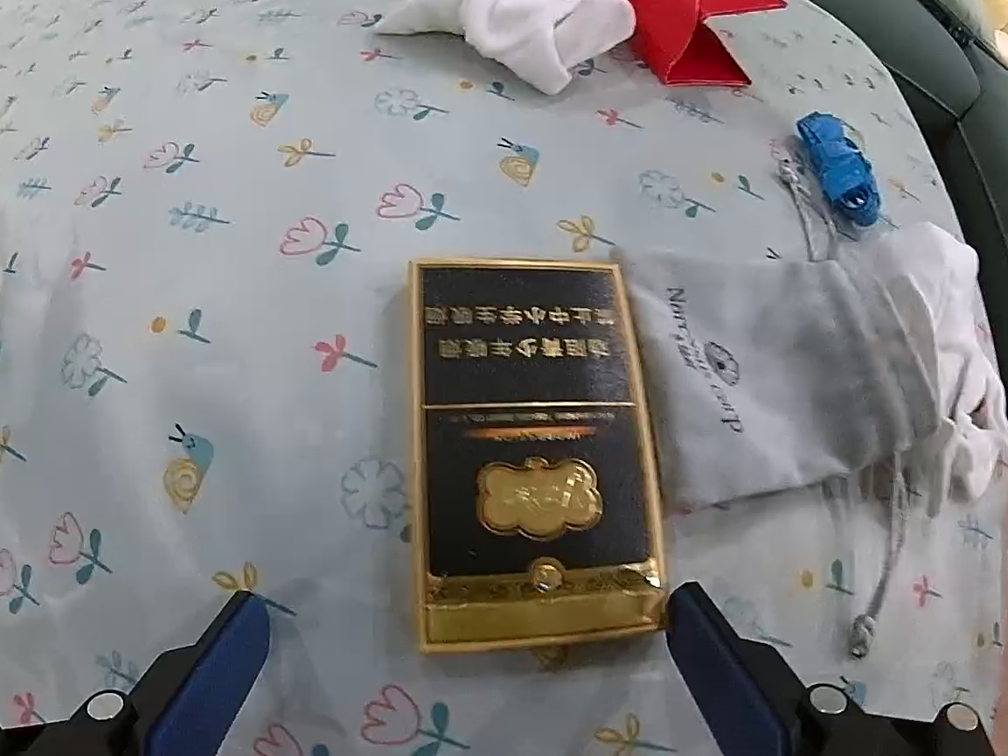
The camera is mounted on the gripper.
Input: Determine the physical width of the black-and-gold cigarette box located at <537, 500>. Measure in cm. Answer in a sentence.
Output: The estimated width of the black-and-gold cigarette box located at <537, 500> is 5.3 cm.
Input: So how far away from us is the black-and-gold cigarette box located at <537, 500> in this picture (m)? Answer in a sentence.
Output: In this image, the depth of the black-and-gold cigarette box located at <537, 500> is roughly 0.112 m.
